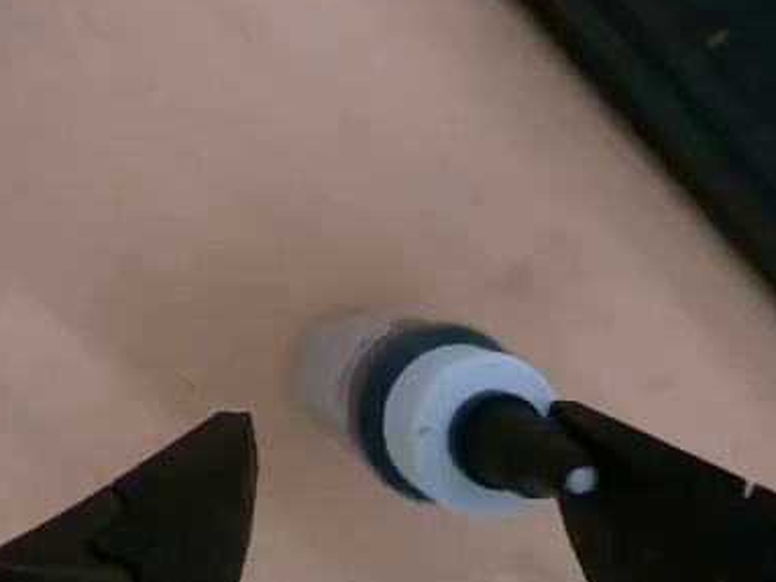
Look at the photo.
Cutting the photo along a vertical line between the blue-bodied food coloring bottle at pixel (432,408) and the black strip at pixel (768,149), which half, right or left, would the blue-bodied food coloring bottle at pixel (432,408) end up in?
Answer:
left
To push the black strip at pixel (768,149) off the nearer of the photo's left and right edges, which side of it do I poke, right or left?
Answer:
left
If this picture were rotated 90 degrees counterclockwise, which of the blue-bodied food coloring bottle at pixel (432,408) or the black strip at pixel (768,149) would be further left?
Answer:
the black strip
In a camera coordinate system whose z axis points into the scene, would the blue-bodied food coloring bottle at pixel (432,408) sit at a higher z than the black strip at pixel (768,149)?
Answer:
no
